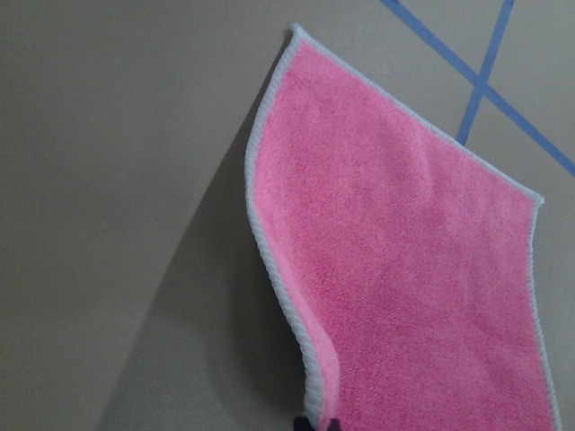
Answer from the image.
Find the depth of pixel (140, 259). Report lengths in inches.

About 8.4 in

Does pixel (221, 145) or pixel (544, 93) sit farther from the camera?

Pixel (544, 93)

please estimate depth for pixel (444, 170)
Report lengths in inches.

About 11.5 in

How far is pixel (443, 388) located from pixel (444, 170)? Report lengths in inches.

About 5.9 in

